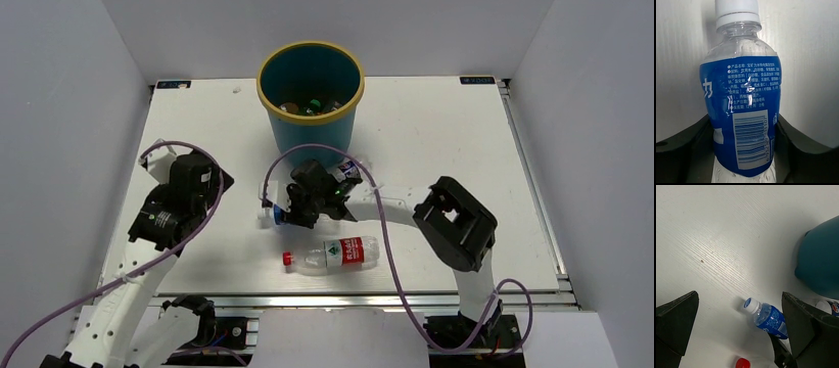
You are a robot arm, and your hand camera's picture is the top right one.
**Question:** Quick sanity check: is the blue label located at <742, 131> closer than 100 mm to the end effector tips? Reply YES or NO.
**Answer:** YES

